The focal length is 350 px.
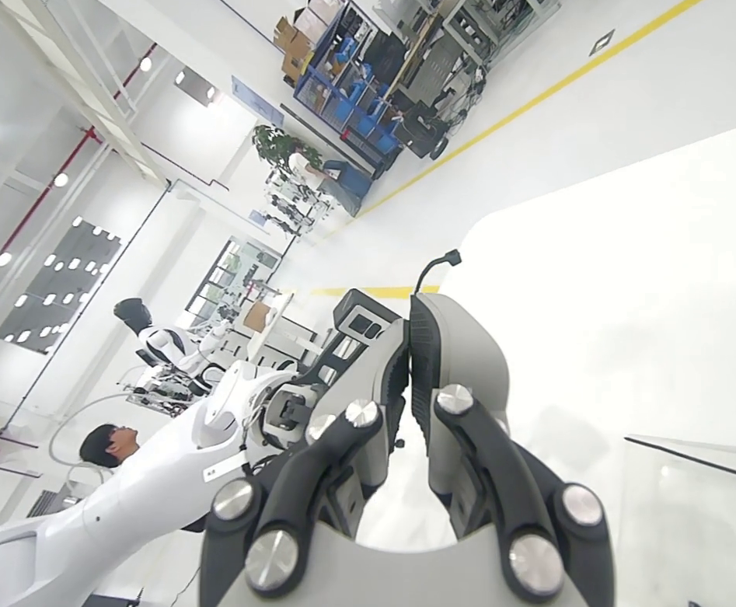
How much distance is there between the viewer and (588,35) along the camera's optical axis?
2.144 metres

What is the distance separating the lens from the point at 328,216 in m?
5.935

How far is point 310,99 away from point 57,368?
5.114 m

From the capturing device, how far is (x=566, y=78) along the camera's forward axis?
2105 mm

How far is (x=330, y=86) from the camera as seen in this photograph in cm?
441.4

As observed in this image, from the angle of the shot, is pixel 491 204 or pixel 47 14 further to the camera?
pixel 47 14

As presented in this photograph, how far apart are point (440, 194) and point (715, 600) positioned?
2.999 m

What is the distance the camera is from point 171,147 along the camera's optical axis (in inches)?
233.73

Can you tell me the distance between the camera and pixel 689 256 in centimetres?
26.9

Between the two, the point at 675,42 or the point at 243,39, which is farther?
the point at 243,39

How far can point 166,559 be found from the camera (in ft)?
13.447

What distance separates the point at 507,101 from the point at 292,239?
13.717ft

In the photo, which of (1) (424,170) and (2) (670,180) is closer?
(2) (670,180)

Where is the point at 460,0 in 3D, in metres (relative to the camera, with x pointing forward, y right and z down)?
(3.283, 0.897, -2.835)

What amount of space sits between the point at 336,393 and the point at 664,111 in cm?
185.9

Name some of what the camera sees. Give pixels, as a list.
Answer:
- clear tray (735, 546)
- zip tie (454, 258)

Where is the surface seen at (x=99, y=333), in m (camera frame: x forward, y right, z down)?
(5.547, -3.847, 0.454)

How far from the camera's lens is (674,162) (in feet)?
1.095
